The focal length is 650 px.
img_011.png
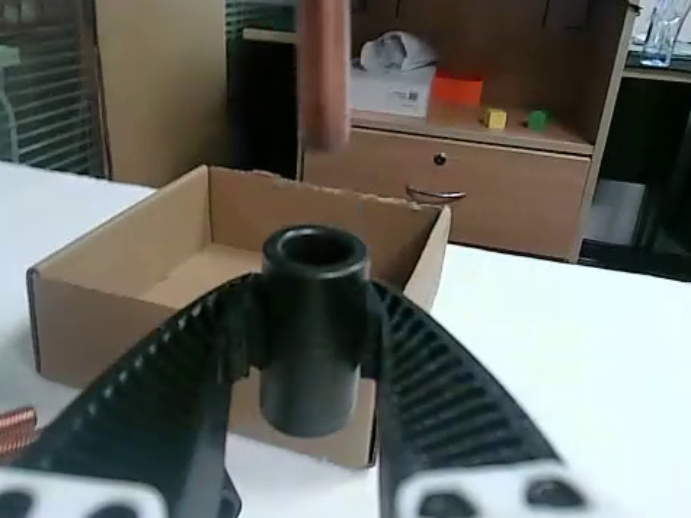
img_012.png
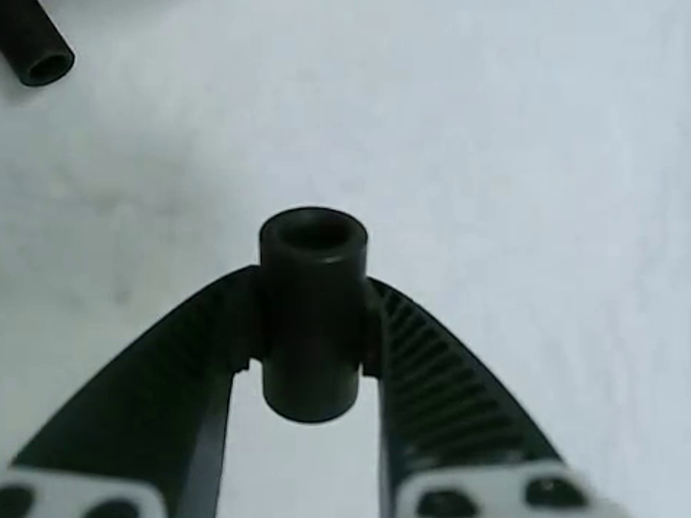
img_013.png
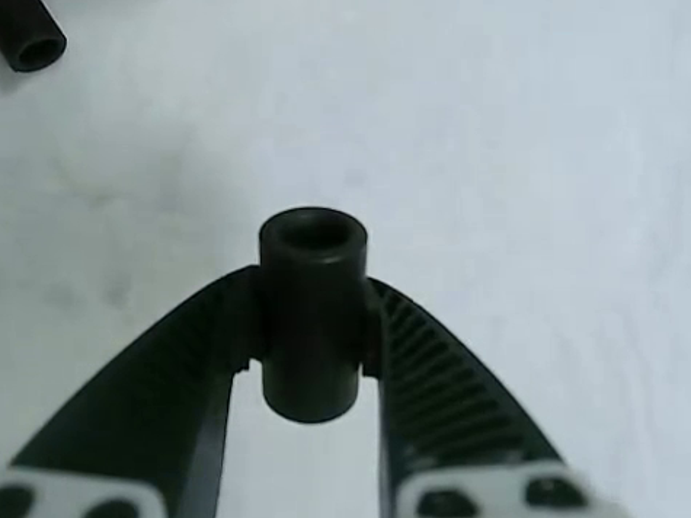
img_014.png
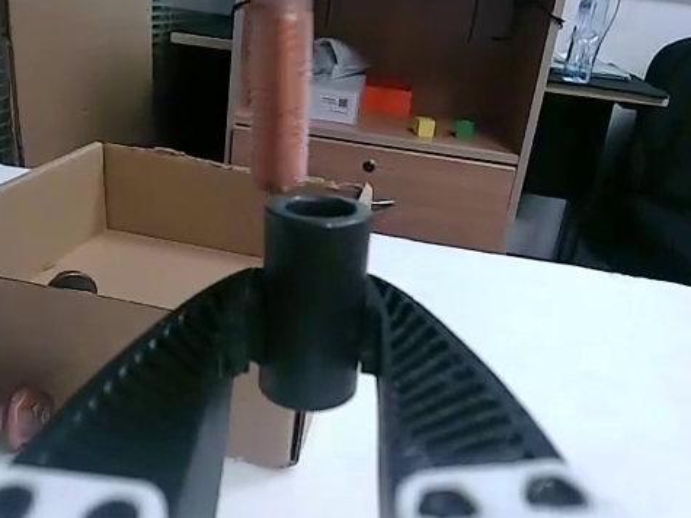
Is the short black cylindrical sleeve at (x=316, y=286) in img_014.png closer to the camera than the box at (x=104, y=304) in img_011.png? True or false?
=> true
